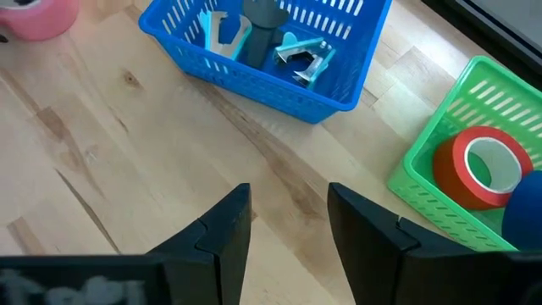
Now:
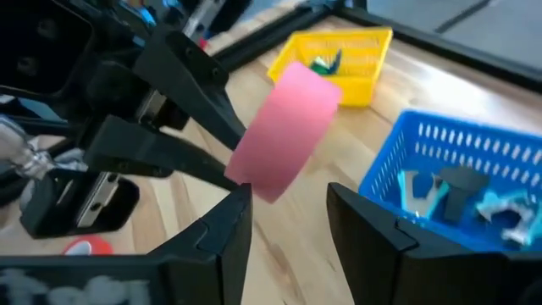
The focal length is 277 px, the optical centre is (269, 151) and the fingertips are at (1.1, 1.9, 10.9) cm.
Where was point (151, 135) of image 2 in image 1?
out of view
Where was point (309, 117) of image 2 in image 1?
out of view
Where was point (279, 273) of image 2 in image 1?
[51, 141]
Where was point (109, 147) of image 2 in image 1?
out of view
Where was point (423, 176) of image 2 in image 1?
[230, 21]
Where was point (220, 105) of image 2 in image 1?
out of view
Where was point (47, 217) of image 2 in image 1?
out of view
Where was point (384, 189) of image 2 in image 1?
[188, 34]
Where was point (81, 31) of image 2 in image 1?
out of view
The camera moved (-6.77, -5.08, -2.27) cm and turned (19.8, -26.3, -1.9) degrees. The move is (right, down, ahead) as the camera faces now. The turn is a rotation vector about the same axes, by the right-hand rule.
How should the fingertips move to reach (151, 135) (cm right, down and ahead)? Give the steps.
Same point in image 1: out of view, so can't triangulate
Depth by eye: about 13.3 cm
Right of the camera = (x - centre x) * depth / focal length = (151 - 269) * 13.3 / 277 = -5.7 cm
Down from the camera = (y - centre y) * depth / focal length = (135 - 151) * 13.3 / 277 = -0.8 cm
Offset = (right, down, depth) - fingertips = (-5.7, -0.8, 13.3) - (1.1, 1.9, 10.9) = (-6.8, -2.7, 2.4) cm
Between the fingers? no
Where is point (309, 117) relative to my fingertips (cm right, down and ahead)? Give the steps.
Same point in image 1: out of view, so can't triangulate
Depth by eye: about 9.9 cm
Right of the camera = (x - centre x) * depth / focal length = (309 - 269) * 9.9 / 277 = 1.4 cm
Down from the camera = (y - centre y) * depth / focal length = (117 - 151) * 9.9 / 277 = -1.2 cm
Offset = (right, down, depth) - fingertips = (1.4, -1.2, 9.9) - (1.1, 1.9, 10.9) = (0.3, -3.1, -1.0) cm
Between the fingers? no
